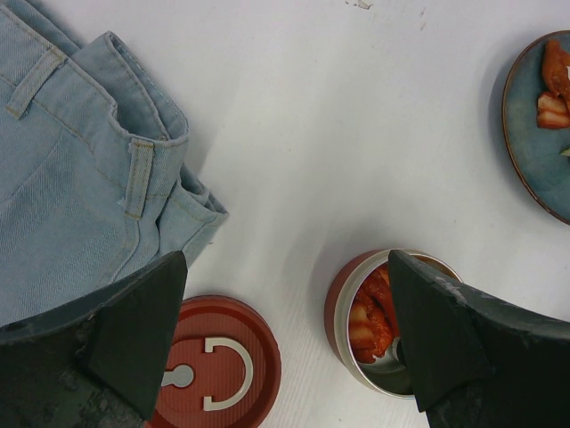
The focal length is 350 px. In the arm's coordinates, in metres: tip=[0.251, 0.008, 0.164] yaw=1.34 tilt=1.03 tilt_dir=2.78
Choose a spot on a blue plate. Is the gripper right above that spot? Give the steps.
Blue plate: pixel (535, 147)
Going straight down, the gripper lands at: (250, 259)
Gap right in the picture ≈ 0.295 m
Gap up in the picture ≈ 0.112 m
Picture right, in the arm's axes = (cos(yaw), sin(yaw)) = (cos(1.34), sin(1.34)) = (0.229, 0.973)
Picture up, in the arm's axes = (-sin(yaw), cos(yaw)) = (-0.973, 0.229)
Move = gap right · picture right + gap up · picture up = 0.295 · (0.229, 0.973) + 0.112 · (-0.973, 0.229) = (-0.041, 0.313) m
New position = tip + move = (0.251, 0.008) + (-0.041, 0.313) = (0.210, 0.321) m
Length of the move = √((-0.041)² + 0.313²) = 0.316 m
Lined up (within 0.02 m)? 0.316 ≥ 0.02, so no
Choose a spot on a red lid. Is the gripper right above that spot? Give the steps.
Red lid: pixel (223, 374)
Going straight down, the gripper lands at: (250, 259)
Gap right in the picture ≈ -0.021 m
Gap up in the picture ≈ -0.088 m
Picture right, in the arm's axes = (cos(yaw), sin(yaw)) = (cos(1.34), sin(1.34)) = (0.229, 0.973)
Picture up, in the arm's axes = (-sin(yaw), cos(yaw)) = (-0.973, 0.229)
Move = gap right · picture right + gap up · picture up = -0.021 · (0.229, 0.973) + (-0.088) · (-0.973, 0.229) = (0.081, -0.041) m
New position = tip + move = (0.251, 0.008) + (0.081, -0.041) = (0.332, -0.033) m
Length of the move = √(0.081² + (-0.041)²) = 0.091 m
Lined up (within 0.02 m)? 0.091 ≥ 0.02, so no
